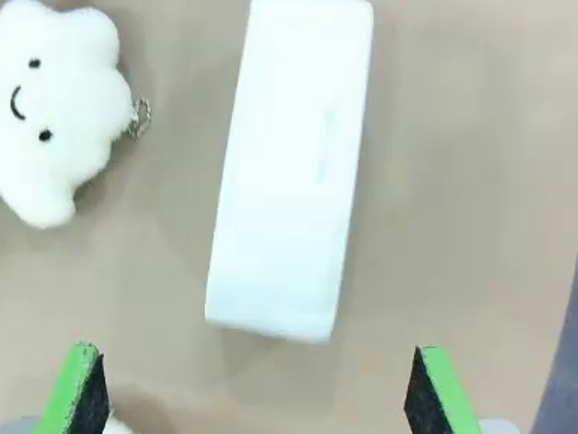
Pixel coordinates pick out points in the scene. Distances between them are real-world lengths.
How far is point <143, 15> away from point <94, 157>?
8.8 centimetres
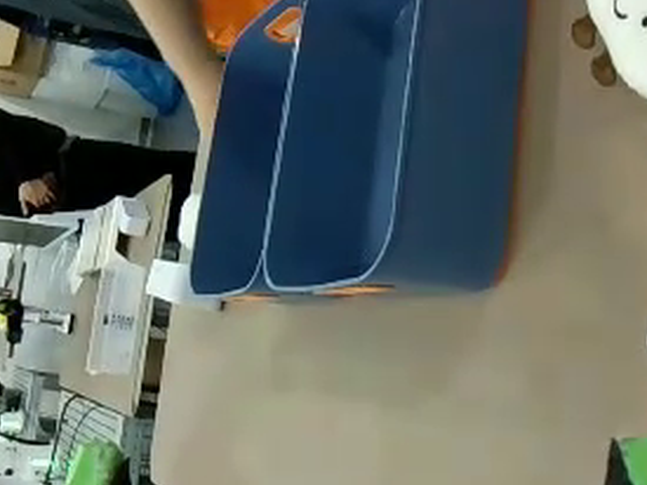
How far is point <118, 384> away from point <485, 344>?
175.3 centimetres
